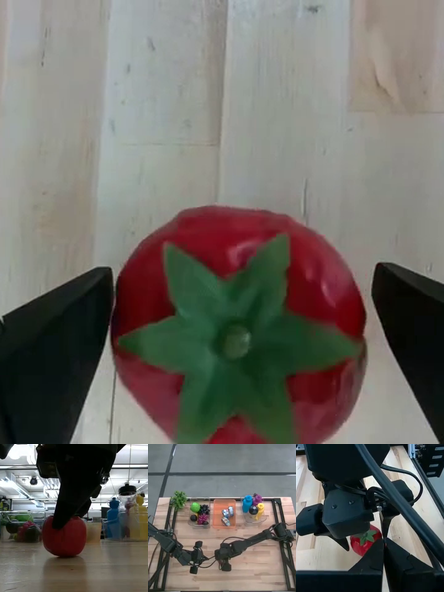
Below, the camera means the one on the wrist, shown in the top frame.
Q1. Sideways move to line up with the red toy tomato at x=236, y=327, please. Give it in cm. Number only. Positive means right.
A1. -0.6

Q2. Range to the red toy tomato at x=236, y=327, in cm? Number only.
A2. 8.5

